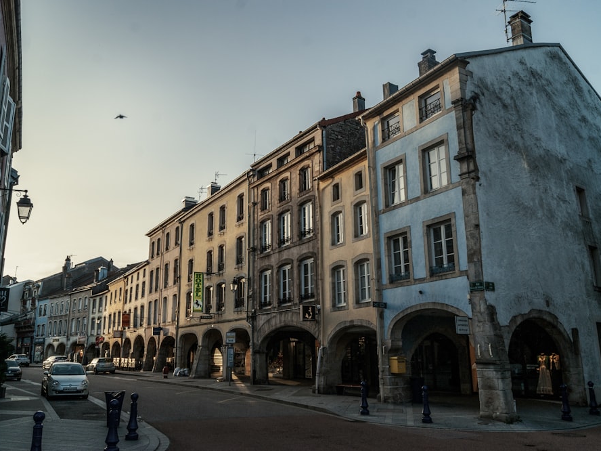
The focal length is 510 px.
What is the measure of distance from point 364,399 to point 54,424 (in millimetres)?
8439

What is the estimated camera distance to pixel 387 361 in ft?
59.9

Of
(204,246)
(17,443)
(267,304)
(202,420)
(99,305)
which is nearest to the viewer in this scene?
(17,443)

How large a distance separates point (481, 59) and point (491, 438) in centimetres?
1257

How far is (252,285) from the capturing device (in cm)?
2860

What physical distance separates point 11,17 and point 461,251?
583 inches

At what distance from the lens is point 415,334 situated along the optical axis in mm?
19260

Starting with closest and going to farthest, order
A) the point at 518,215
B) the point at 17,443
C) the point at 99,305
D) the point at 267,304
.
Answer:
the point at 17,443 < the point at 518,215 < the point at 267,304 < the point at 99,305

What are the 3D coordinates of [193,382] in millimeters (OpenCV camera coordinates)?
(-6196, 9098, 29455)

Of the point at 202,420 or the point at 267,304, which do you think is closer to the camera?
the point at 202,420

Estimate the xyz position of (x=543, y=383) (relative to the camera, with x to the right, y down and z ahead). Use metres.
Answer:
(9.10, 5.93, 19.43)

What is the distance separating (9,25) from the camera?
1427 cm

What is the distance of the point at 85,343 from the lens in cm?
5789

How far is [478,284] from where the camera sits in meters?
15.2

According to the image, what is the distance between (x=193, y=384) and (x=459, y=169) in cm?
1888

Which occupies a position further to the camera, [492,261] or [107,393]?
[492,261]

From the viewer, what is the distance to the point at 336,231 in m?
23.1

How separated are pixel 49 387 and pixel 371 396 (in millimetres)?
12774

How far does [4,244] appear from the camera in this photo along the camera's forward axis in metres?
22.1

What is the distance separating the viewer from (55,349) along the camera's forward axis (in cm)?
6460

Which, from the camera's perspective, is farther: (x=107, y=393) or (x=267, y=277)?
(x=267, y=277)

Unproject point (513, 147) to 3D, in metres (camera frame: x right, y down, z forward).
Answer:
(7.44, -2.73, 18.07)

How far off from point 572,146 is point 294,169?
41.4 feet
